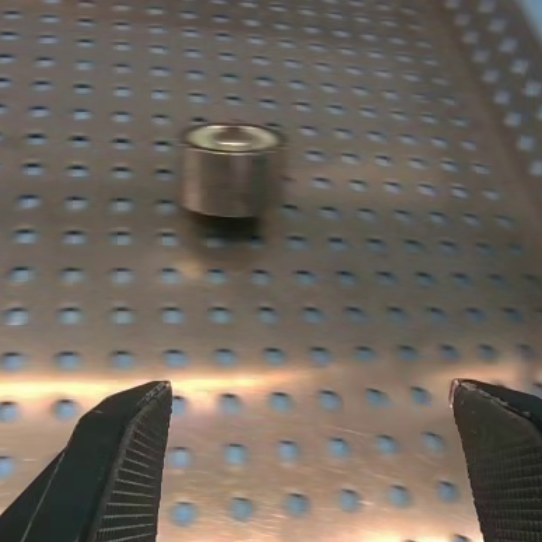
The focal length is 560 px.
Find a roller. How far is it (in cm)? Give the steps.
Pixel: (231, 167)
Edges: (230, 217), (235, 125)
Size in the image = sqrt((235 - 230)**2 + (217 - 125)**2) = 92 px
Physical size ~ 4.1 cm
Distance from the camera = focal length * physical size / size in the image = 560 * 4.1 / 92 = 25.0 cm
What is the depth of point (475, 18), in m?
0.354
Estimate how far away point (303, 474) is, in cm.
19.1
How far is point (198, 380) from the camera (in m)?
0.203
